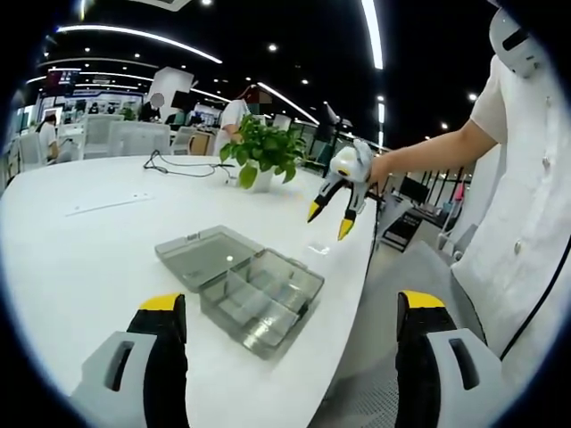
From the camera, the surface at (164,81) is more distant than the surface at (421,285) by 3104 millimetres.
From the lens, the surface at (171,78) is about 3429 millimetres away.
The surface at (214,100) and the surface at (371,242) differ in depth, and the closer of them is the surface at (371,242).
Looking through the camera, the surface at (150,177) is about 553 millimetres away.
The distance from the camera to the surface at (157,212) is 381 millimetres.
